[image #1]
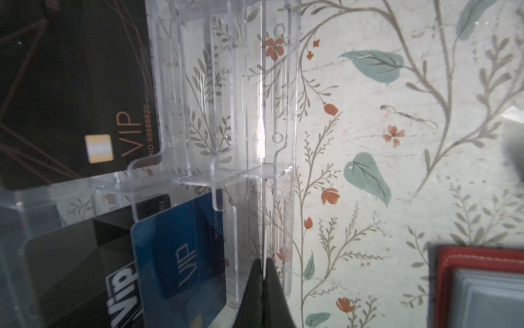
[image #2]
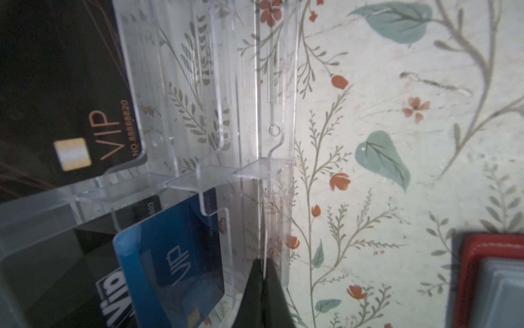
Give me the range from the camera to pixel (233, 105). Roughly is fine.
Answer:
about 5 in
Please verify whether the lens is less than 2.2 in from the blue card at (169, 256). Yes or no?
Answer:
no
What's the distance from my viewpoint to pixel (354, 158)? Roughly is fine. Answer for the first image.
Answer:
about 5 in
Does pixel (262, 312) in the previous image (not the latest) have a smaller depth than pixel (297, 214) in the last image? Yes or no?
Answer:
yes
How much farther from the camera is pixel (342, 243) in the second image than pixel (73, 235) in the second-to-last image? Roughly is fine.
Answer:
2 in
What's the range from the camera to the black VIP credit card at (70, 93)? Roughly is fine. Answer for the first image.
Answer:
about 3 in
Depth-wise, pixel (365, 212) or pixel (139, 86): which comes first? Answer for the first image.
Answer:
pixel (139, 86)
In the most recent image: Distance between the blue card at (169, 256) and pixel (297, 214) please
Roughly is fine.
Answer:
about 3 in
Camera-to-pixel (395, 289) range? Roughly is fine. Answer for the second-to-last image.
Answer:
about 5 in
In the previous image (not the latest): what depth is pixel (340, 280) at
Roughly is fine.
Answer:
about 5 in
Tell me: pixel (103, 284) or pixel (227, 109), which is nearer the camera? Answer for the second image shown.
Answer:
pixel (103, 284)
